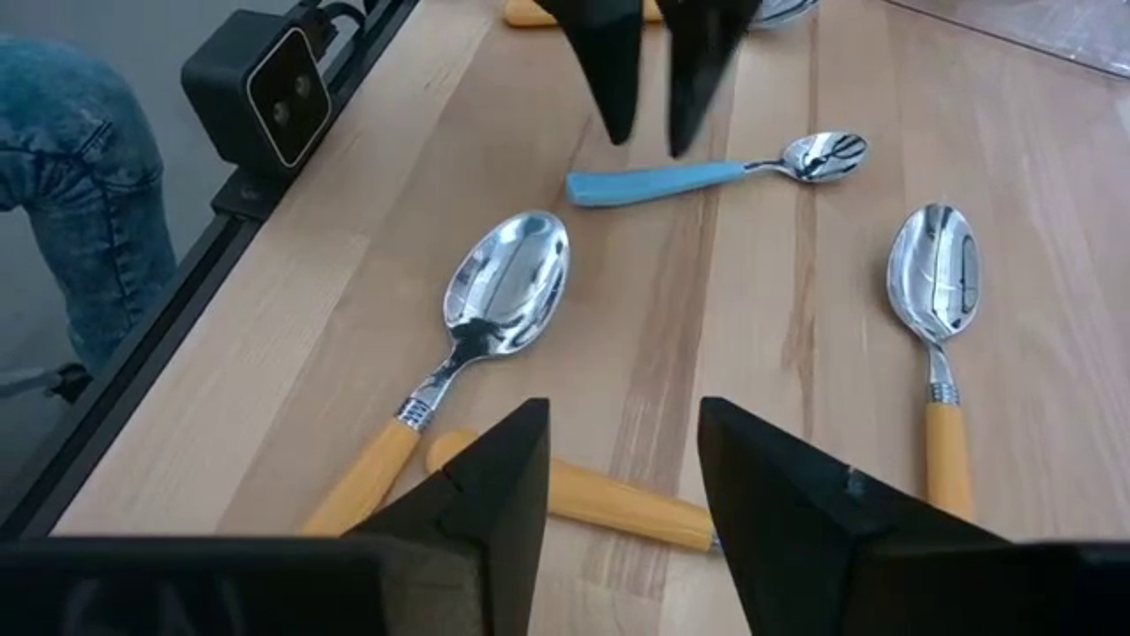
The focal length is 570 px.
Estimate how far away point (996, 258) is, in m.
0.26
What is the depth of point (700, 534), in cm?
18.0
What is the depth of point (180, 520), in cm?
17.4
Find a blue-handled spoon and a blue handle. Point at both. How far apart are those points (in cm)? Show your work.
Blue-handled spoon: pixel (821, 158), depth ≈ 27.5 cm
Blue handle: pixel (597, 188), depth ≈ 25.5 cm
Difference across the image ≈ 11.1 cm
Depth difference = 27.5 − 25.5 = 2.0 cm
Distance = √(difference across the image² + depth difference²) = √(11.1² + 2.0²) = 11.3 cm
